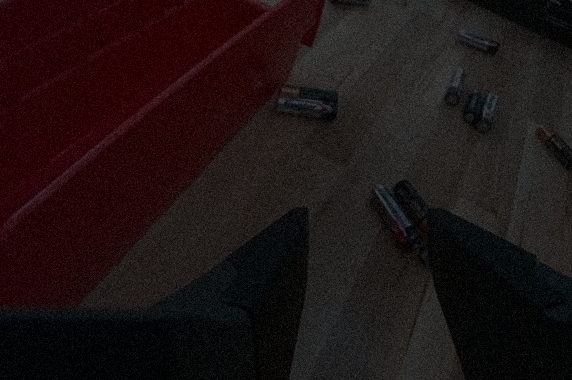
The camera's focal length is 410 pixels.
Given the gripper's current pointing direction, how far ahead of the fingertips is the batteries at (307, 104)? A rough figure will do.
around 9in
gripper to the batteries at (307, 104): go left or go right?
left
